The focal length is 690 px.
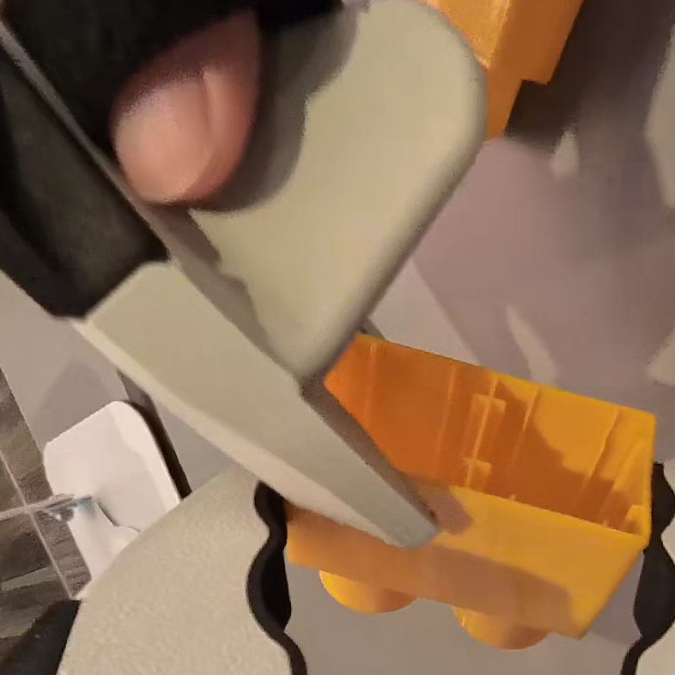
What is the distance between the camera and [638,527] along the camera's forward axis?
106 millimetres

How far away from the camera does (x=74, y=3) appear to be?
0.295 feet

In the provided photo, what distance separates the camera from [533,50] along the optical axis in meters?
0.206

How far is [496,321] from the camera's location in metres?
0.244
